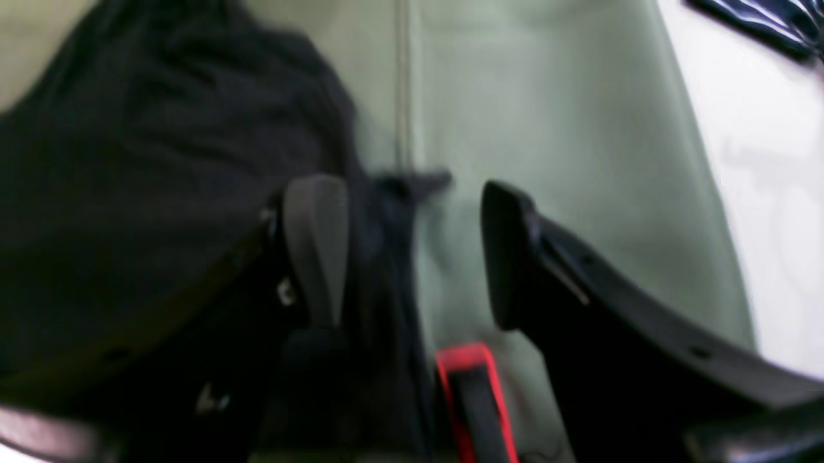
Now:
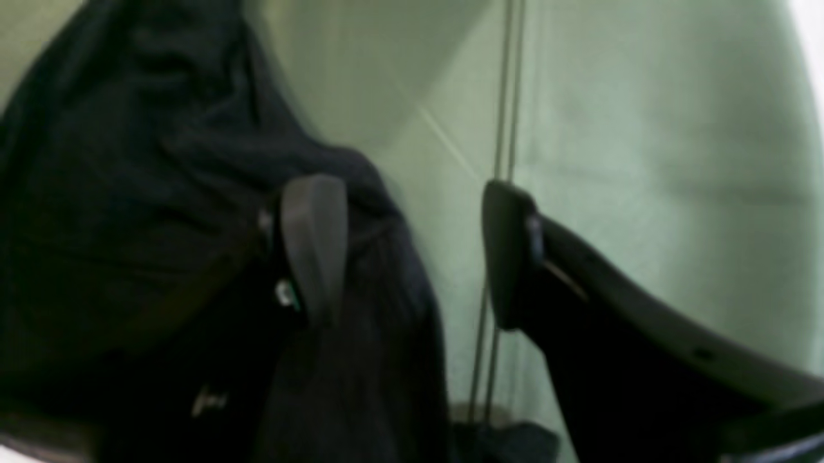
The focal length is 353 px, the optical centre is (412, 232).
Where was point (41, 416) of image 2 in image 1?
on the gripper
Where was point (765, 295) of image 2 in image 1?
[636, 83]
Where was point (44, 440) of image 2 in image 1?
on the gripper
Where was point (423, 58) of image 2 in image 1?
out of view
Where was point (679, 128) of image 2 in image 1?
out of view
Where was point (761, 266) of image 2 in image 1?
[627, 64]
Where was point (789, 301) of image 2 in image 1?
[657, 83]
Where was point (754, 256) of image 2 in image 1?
[621, 58]
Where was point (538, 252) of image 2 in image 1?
on the gripper
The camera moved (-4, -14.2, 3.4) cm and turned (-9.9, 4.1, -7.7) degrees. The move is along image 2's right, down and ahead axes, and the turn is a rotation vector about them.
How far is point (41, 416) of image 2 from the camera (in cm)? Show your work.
Same point in image 1: it moves with the camera, so can't triangulate
Depth by eye: about 4.1 cm
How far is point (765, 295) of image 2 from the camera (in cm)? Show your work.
Same point in image 1: (636, 83)
Lens distortion: small
With the camera's turn undone = (636, 83) rotated by (9.9, -4.1, 7.7) degrees = (641, 46)
Disparity in y = 46 - 295 = -249 px
Pixels from centre = 46 - 232 = -186 px
Depth = (focal length * move down - pixels from centre * move ahead) / disparity = (353 * (-14.2) - (-186) * 3.4) / (-249) = (-5012.6 - (-632.4)) / (-249) = -4380.2 / (-249) = 17.6 cm
